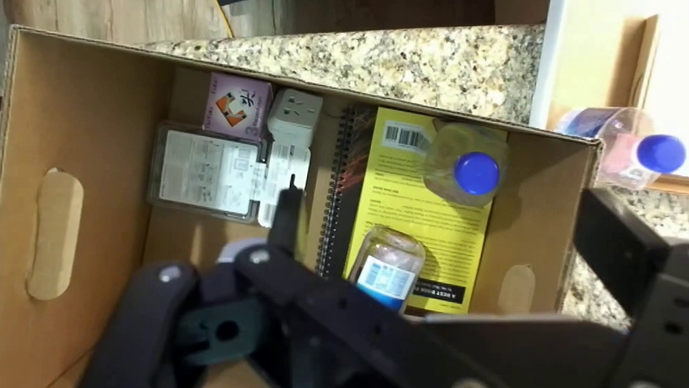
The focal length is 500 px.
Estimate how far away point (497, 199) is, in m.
0.520
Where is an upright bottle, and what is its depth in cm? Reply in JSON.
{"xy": [466, 163], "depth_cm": 35.2}
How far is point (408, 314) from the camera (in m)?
0.566
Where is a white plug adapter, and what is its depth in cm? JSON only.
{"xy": [296, 120], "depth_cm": 52.4}
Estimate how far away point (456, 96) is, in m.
0.571
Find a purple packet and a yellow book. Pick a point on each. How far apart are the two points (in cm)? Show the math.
Purple packet: pixel (239, 105), depth ≈ 51.6 cm
Yellow book: pixel (389, 188), depth ≈ 54.1 cm
Difference in the image plane ≈ 17.7 cm
Depth difference = 54.1 - 51.6 = 2.5 cm
Total distance = √(difference in the image plane² + depth difference²) = √(17.7² + 2.5²) = 17.9 cm
